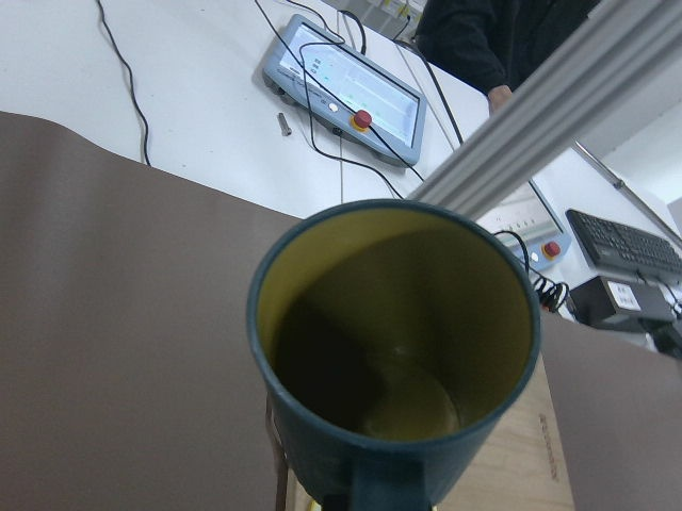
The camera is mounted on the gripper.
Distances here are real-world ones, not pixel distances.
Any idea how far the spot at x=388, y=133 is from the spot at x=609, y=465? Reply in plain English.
The distance from the spot at x=388, y=133 to the spot at x=609, y=465 is 25.0 inches.
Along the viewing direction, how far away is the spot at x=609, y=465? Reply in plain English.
The camera sees the spot at x=609, y=465 at a depth of 28.2 inches.
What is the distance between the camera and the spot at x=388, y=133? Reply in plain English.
The depth of the spot at x=388, y=133 is 35.4 inches.
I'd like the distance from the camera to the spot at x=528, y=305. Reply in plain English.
The camera's distance to the spot at x=528, y=305 comes out to 5.1 inches.
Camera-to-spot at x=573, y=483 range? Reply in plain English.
The z-distance from the camera to the spot at x=573, y=483 is 25.8 inches.
